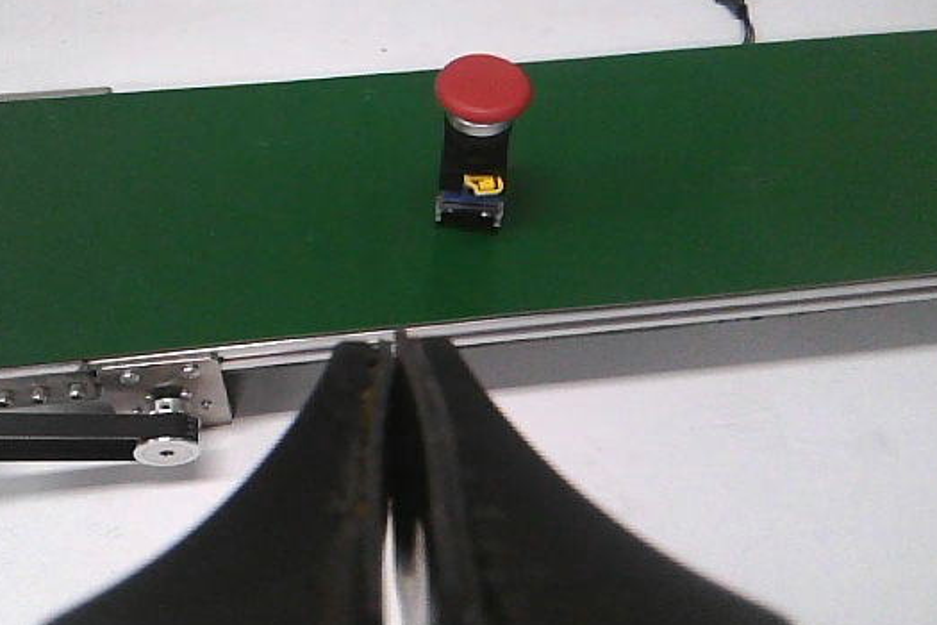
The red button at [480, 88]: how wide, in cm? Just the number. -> 3.8
